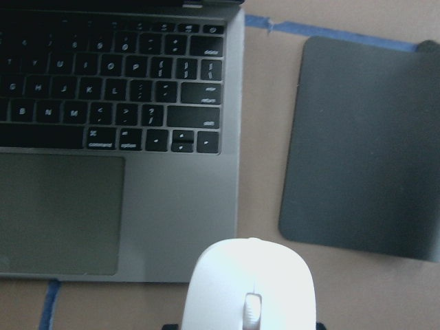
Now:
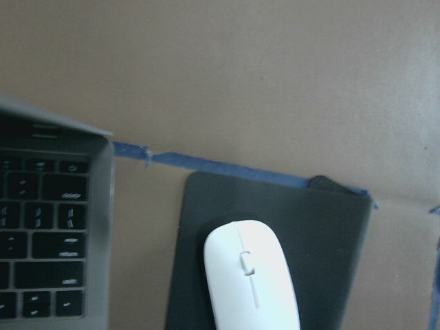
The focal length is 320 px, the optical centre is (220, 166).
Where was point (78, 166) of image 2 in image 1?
[217, 28]
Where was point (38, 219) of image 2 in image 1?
[186, 71]
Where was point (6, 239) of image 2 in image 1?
[162, 87]
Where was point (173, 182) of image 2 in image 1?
[291, 47]
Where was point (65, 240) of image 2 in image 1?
[206, 89]
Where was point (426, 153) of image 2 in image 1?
out of view
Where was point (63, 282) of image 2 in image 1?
[203, 123]
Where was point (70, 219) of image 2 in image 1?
[210, 72]
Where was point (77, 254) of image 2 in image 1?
[215, 100]
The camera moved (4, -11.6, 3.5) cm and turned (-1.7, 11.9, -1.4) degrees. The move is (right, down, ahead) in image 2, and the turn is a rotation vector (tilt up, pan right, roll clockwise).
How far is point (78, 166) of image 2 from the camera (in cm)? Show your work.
Same point in image 1: (217, 28)
Lens distortion: small
Corrected for the turn = (217, 28) rotated by (1.7, -11.9, 1.4) degrees = (153, 12)
Parallax in y = 12 - 166 = -154 px
Pixels from centre = 12 - 166 = -154 px
Depth = (focal length · move down - pixels from centre · move ahead) / parallax = (320 · (-11.6) - (-154) · 3.5) / (-154) = (-3712 - (-539)) / (-154) = -3173 / (-154) = 20.6 cm
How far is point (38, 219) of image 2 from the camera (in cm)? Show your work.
Same point in image 1: (186, 71)
Lens distortion: small
Corrected for the turn = (186, 71) rotated by (1.7, -11.9, 1.4) degrees = (118, 54)
Parallax in y = 54 - 219 = -165 px
Pixels from centre = 54 - 166 = -112 px
Depth = (focal length · move down - pixels from centre · move ahead) / parallax = (320 · (-11.6) - (-112) · 3.5) / (-165) = (-3712 - (-392)) / (-165) = -3320 / (-165) = 20.1 cm
